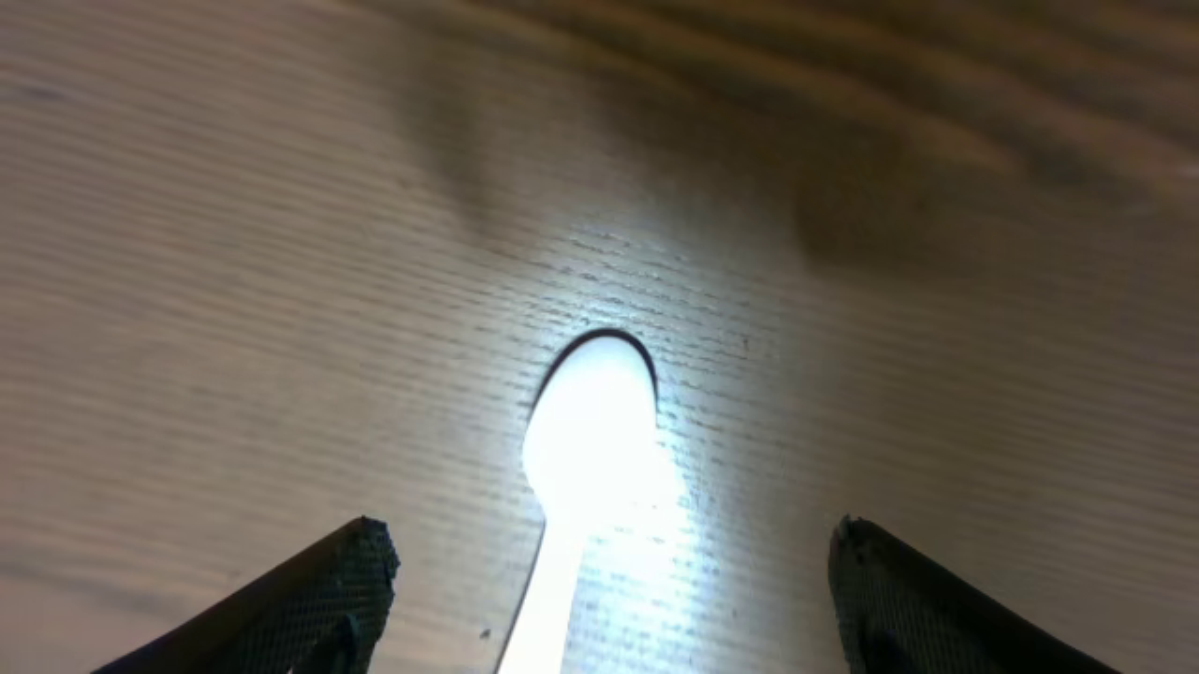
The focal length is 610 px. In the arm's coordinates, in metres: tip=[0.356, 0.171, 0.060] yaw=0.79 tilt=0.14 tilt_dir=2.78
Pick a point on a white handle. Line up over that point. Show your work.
White handle: pixel (544, 633)
Spot straight below the gripper: (615, 386)
Offset right in the picture ≈ -0.020 m
Offset up in the picture ≈ -0.089 m
Picture right, in the arm's axes = (cos(yaw), sin(yaw)) = (cos(0.79), sin(0.79)) = (0.704, 0.710)
Picture up, in the arm's axes = (-sin(yaw), cos(yaw)) = (-0.710, 0.704)
Move = offset right * picture right + offset up * picture up = -0.020 * (0.704, 0.710) + (-0.089) * (-0.710, 0.704) = (0.049, -0.077) m
New position = tip + move = (0.356, 0.171) + (0.049, -0.077) = (0.405, 0.094) m
Distance to move = sqrt(0.049^2 + (-0.077)^2) = 0.091 m
Already lined up (within 0.02 m)? 0.091 >= 0.02, so no
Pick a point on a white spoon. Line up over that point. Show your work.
White spoon: pixel (592, 422)
Spot straight below the gripper: (615, 386)
Offset right in the picture ≈ -0.005 m
Offset up in the picture ≈ -0.011 m
Picture right, in the arm's axes = (cos(yaw), sin(yaw)) = (cos(0.79), sin(0.79)) = (0.704, 0.710)
Picture up, in the arm's axes = (-sin(yaw), cos(yaw)) = (-0.710, 0.704)
Move = offset right * picture right + offset up * picture up = -0.005 * (0.704, 0.710) + (-0.011) * (-0.710, 0.704) = (0.004, -0.011) m
New position = tip + move = (0.356, 0.171) + (0.004, -0.011) = (0.360, 0.160) m
Distance to move = sqrt(0.004^2 + (-0.011)^2) = 0.012 m
Already lined up (within 0.02 m)? 0.012 < 0.02, so yes
